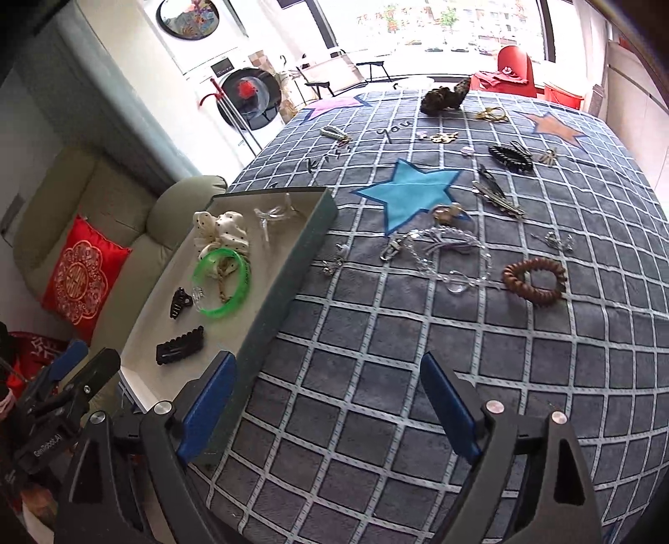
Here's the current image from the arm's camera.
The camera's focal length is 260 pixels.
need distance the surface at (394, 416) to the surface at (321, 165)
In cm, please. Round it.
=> 33 cm
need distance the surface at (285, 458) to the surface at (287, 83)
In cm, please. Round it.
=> 205 cm
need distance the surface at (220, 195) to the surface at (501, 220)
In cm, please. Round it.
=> 37 cm
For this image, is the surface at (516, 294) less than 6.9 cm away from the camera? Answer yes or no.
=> No
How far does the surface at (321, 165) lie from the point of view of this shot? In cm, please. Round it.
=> 35 cm
